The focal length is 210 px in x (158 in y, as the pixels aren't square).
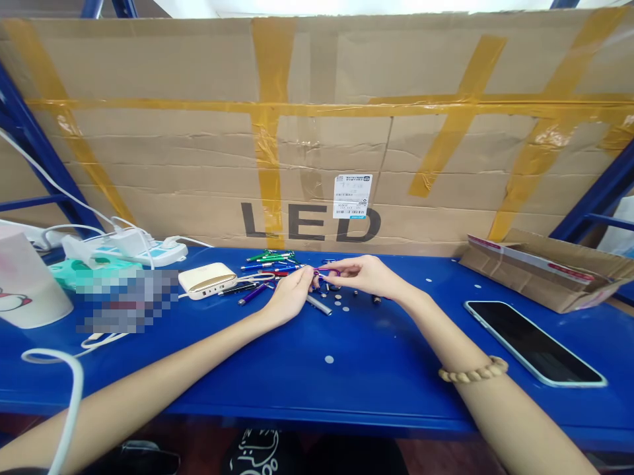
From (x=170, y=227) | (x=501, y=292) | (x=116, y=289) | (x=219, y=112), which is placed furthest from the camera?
(x=170, y=227)

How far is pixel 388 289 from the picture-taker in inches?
10.59

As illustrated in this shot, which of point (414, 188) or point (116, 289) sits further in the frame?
point (414, 188)

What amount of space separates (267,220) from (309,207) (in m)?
0.113

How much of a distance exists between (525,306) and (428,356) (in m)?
0.262

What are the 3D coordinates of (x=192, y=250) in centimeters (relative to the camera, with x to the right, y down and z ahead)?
(-32.9, 4.5, 53.8)

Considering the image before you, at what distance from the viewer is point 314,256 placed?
52.2cm

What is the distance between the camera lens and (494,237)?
0.519m

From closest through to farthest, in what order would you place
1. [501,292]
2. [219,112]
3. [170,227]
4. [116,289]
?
[116,289] < [219,112] < [501,292] < [170,227]

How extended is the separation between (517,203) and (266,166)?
54.8cm

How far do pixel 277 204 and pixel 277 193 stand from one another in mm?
32

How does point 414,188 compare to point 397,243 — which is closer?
point 414,188

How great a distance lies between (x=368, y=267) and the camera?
294 mm

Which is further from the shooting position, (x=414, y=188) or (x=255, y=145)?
(x=414, y=188)

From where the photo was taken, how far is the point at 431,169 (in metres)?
0.417

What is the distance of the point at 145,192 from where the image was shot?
0.468 meters

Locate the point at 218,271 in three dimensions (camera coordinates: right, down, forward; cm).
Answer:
(-18.9, 8.7, 39.1)

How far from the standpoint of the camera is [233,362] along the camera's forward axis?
9.38 inches

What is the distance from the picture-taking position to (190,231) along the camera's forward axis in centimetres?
53.0

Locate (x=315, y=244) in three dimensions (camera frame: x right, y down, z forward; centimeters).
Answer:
(-0.5, 2.2, 54.0)

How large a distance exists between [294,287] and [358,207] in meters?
0.286

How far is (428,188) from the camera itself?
1.443 feet

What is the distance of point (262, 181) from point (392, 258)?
39.8cm
